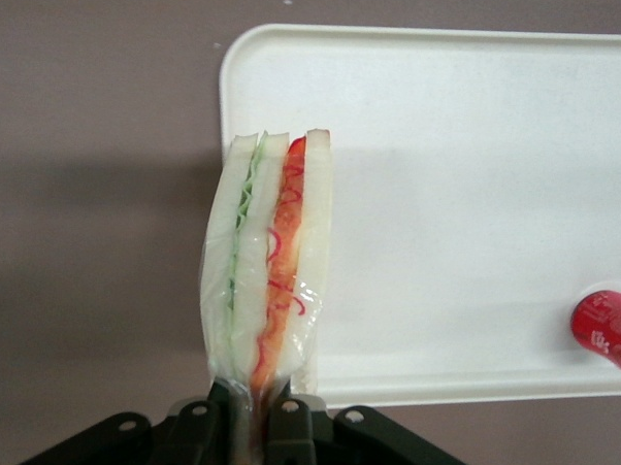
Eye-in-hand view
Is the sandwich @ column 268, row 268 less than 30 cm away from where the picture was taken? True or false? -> True.
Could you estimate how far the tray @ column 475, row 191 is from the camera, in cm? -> It's roughly 28.4 cm from the lens.
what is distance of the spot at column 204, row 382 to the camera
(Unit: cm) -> Close to 30.5 cm.
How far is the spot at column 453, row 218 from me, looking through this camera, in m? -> I'd say 0.288 m.
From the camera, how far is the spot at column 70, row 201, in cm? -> 26.6 cm or so.
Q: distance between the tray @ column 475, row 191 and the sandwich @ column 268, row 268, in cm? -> About 20.2 cm apart.
